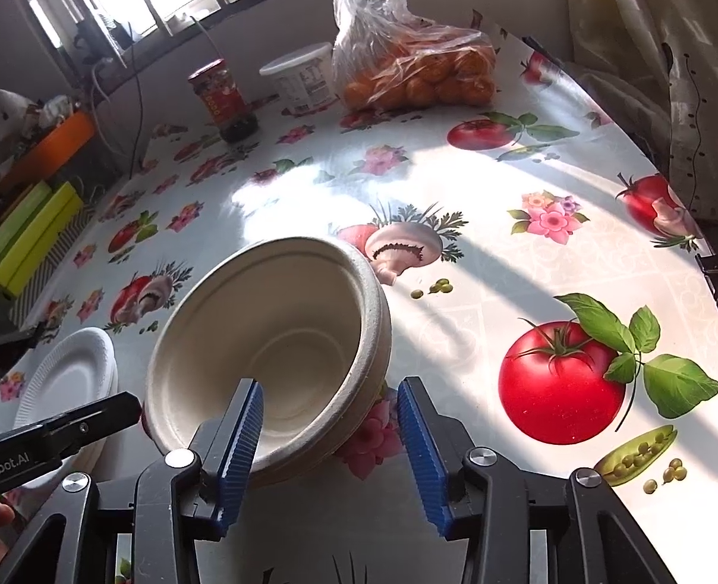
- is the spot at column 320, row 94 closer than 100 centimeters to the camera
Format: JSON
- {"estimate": true}
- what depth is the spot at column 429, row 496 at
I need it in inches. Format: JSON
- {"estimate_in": 3.2}
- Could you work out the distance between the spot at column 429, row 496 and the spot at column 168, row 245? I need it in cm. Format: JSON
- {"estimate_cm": 39.9}
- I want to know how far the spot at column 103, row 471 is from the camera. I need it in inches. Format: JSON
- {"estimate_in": 8.0}
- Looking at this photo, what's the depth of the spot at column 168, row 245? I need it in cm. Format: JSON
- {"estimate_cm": 38.2}
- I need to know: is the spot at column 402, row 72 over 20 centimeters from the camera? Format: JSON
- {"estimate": true}
